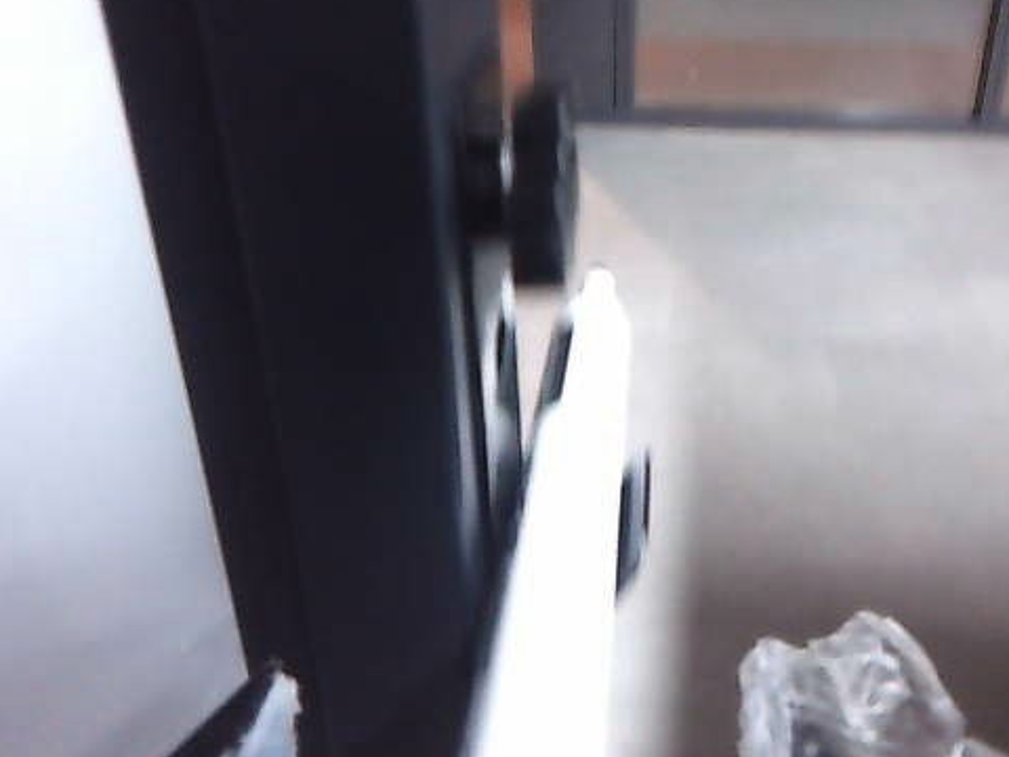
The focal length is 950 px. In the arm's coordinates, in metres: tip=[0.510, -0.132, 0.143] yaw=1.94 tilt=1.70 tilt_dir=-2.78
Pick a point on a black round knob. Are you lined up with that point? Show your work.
Black round knob: pixel (541, 190)
Spot straight below the gripper: (526, 738)
Offset right in the image ≈ 0.000 m
Offset up in the image ≈ 0.025 m
Image right, in the arm's axes = (cos(yaw), sin(yaw)) = (cos(1.94), sin(1.94)) = (-0.361, 0.933)
Image up, in the arm's axes = (-sin(yaw), cos(yaw)) = (-0.933, -0.361)
Move = offset right × image right + offset up × image up = 0.000 × (-0.361, 0.933) + 0.025 × (-0.933, -0.361) = (-0.023, -0.009) m
New position = tip + move = (0.510, -0.132) + (-0.023, -0.009) = (0.487, -0.141) m
Length of the move = √((-0.023)² + (-0.009)²) = 0.025 m
Lined up (within 0.02 m)? 0.025 ≥ 0.02, so no
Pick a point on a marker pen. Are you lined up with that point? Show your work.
Marker pen: pixel (570, 518)
Spot straight below the gripper: (526, 738)
Offset right in the image ≈ 0.002 m
Offset up in the image ≈ 0.031 m
Image right, in the arm's axes = (cos(yaw), sin(yaw)) = (cos(1.94), sin(1.94)) = (-0.361, 0.933)
Image up, in the arm's axes = (-sin(yaw), cos(yaw)) = (-0.933, -0.361)
Move = offset right × image right + offset up × image up = 0.002 × (-0.361, 0.933) + 0.031 × (-0.933, -0.361) = (-0.030, -0.009) m
New position = tip + move = (0.510, -0.132) + (-0.030, -0.009) = (0.480, -0.141) m
Length of the move = √((-0.030)² + (-0.009)²) = 0.031 m
Lined up (within 0.02 m)? 0.031 ≥ 0.02, so no
